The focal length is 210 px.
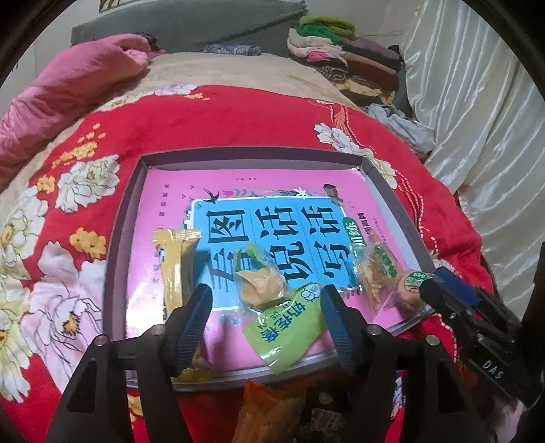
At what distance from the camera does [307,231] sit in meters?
0.209

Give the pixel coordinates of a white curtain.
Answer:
(477, 119)

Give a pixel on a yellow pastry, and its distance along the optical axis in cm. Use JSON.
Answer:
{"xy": [272, 296], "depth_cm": 13.9}

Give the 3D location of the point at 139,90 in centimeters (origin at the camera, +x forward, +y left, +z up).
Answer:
(44.4, 39.8, 43.9)

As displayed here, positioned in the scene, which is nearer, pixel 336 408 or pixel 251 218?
pixel 336 408

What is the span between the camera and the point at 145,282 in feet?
0.494

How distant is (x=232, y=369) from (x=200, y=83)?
0.682 meters

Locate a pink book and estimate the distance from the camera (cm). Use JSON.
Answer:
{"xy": [259, 181], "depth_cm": 24.0}

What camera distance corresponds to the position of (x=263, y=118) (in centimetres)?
35.2

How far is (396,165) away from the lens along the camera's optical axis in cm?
33.8

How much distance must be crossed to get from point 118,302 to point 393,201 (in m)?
0.310

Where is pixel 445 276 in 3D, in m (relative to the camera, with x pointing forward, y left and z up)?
(0.146, -0.170, -0.041)

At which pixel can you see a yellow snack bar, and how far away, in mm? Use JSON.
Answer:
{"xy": [175, 266], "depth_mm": 130}

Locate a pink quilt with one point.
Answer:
(68, 92)

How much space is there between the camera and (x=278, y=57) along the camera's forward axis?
1.207m

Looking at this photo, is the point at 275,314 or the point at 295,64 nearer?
the point at 275,314

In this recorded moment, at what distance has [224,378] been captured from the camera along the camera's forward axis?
0.117m

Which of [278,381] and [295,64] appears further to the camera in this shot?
[295,64]

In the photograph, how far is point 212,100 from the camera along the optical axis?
38.1cm

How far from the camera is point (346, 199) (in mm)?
248

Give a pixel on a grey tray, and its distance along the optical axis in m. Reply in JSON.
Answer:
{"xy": [117, 239], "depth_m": 0.144}

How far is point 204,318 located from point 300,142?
0.304 m

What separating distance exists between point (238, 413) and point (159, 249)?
0.131 meters
